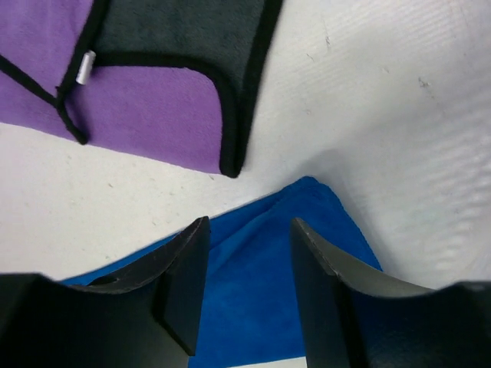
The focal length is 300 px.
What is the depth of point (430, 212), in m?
0.19
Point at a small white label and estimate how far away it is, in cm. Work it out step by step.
Position in the image: (89, 57)
Endpoints: (80, 84), (91, 50)
Size in the image = √((91 − 80)² + (84 − 50)²) = 36 px
Physical size ≈ 2.5 cm
Distance = focal length × physical size / size in the image = 300 × 2.5 / 36 = 20.8 cm
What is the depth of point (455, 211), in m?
0.18
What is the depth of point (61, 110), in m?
0.23
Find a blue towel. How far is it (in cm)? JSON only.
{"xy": [249, 326], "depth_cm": 27.5}
